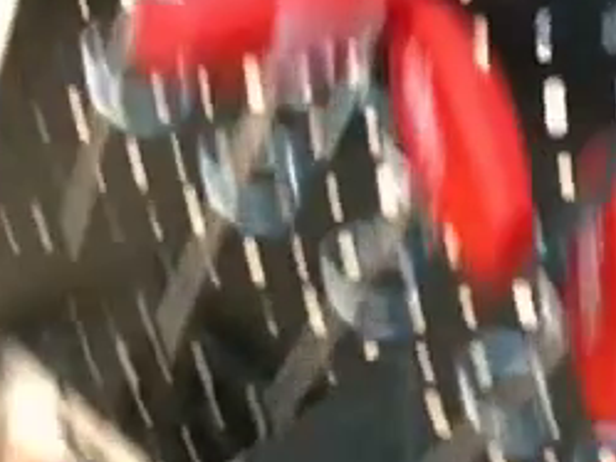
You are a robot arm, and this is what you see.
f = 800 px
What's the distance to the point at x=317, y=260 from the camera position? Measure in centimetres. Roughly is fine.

25 cm

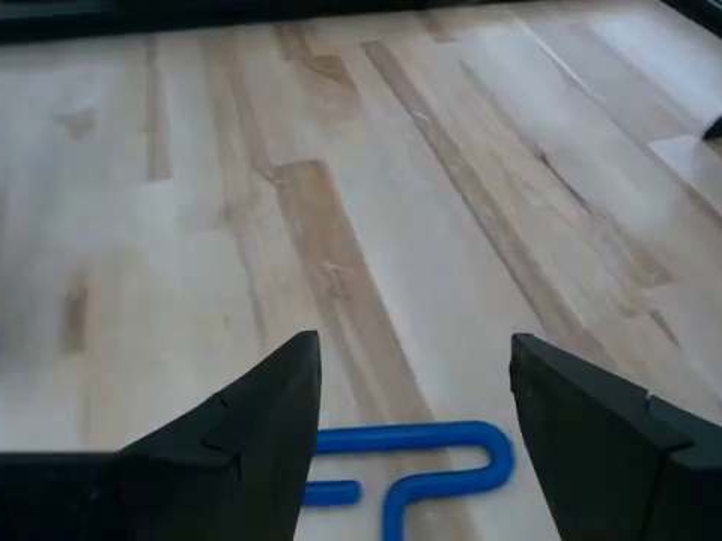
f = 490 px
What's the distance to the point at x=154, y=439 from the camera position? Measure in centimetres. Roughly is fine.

6 cm

